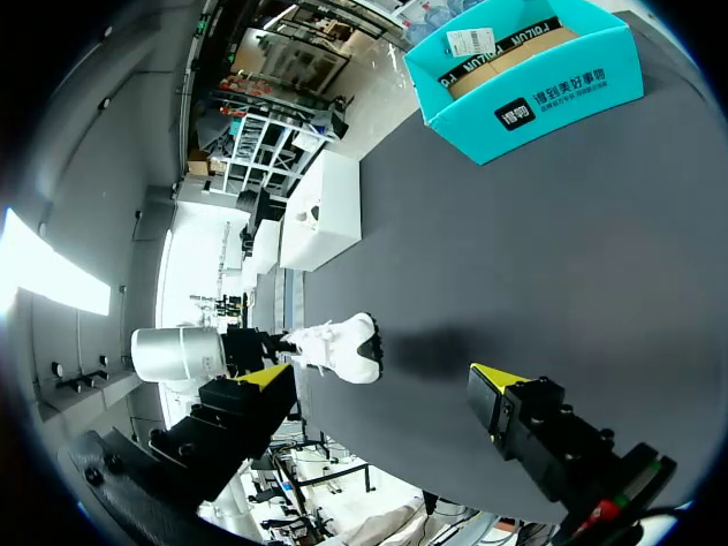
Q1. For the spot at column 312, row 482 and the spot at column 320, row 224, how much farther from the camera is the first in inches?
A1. approximately 28.2 in

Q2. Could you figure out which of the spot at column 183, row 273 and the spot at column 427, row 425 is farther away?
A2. the spot at column 183, row 273

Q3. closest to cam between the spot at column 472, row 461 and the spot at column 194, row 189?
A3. the spot at column 472, row 461

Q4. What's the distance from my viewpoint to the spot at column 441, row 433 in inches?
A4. approximately 15.3 in

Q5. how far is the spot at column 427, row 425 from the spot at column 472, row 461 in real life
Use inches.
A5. approximately 5.1 in

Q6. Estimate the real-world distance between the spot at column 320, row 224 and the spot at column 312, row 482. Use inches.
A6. approximately 76.5 in

